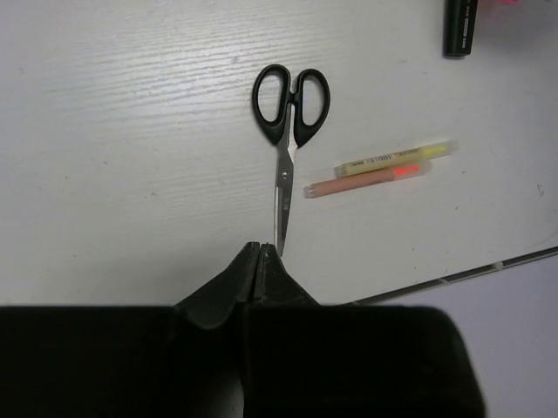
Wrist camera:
> Out of pixel x=108, y=394 and pixel x=294, y=102, which is closer in?
Pixel x=108, y=394
> At what distance from the camera does pixel x=180, y=214 appear?
About 277 mm
> Along the viewing direction, how far away is pixel x=18, y=238?
About 255 mm
> Estimate depth: pixel x=37, y=154.
About 249 mm
> Is pixel x=325, y=155 nearer to the camera than pixel x=503, y=255, or the other way round?
Pixel x=325, y=155
